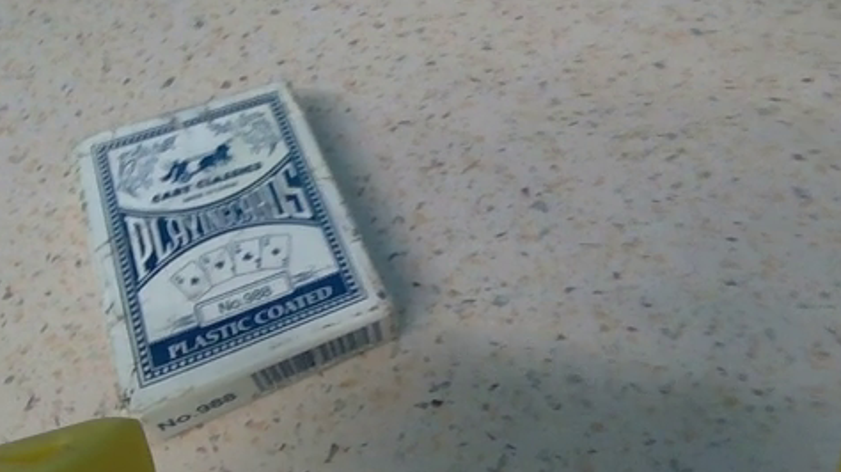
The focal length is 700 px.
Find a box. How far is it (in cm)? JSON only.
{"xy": [242, 286], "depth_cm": 17.3}
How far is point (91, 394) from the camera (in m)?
0.174
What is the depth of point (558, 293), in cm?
19.6
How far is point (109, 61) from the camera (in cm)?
24.7
